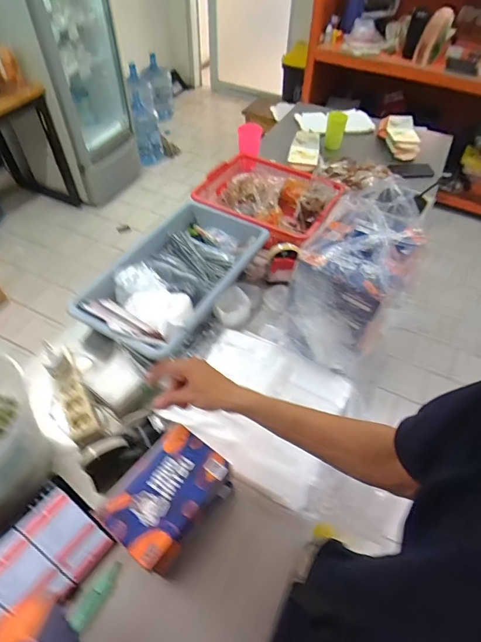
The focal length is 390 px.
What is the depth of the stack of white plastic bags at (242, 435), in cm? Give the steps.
Edge pixels: (172, 407), (313, 508)
True size ≈ 36.2 cm
Size in pixels = √((313 - 172)² + (508 - 407)²) = 173 px
Depth = focal length × true size / size in pixels = 390 × 36.2 / 173 = 81.6 cm
